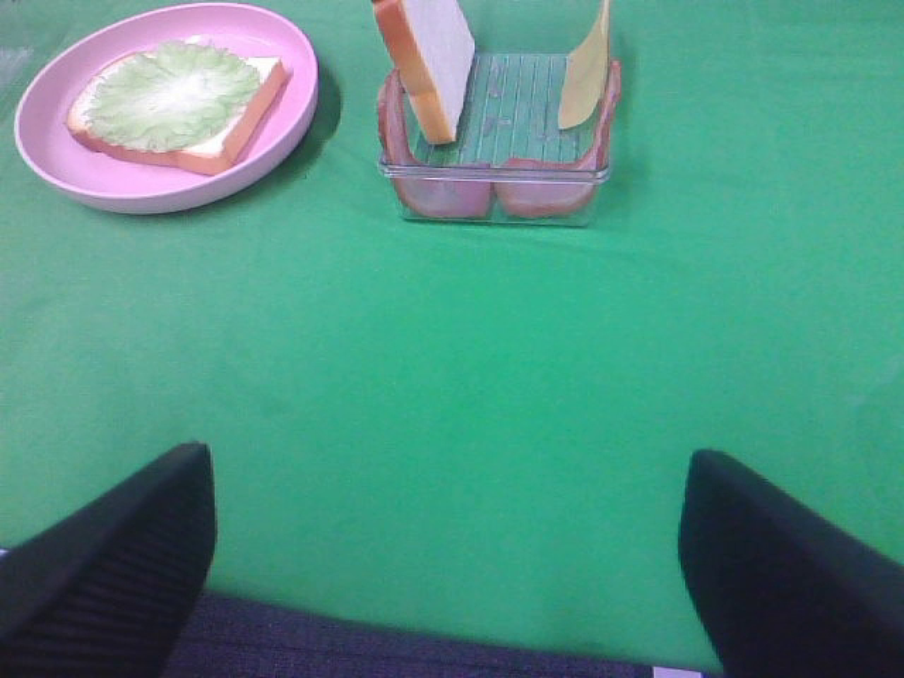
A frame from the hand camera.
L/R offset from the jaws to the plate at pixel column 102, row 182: left by 0.23 metres
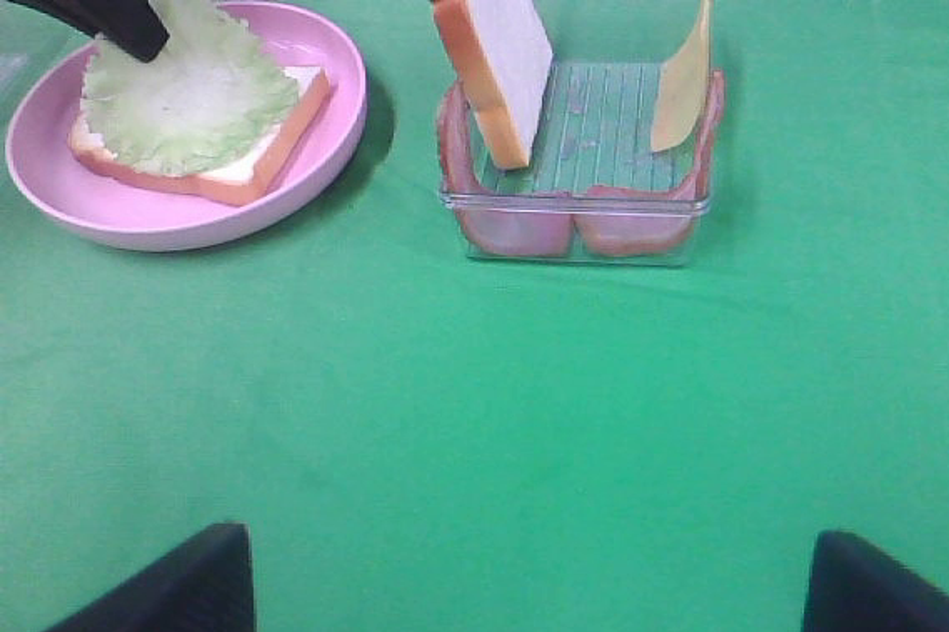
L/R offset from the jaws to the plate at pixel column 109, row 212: left by 0.23 metres
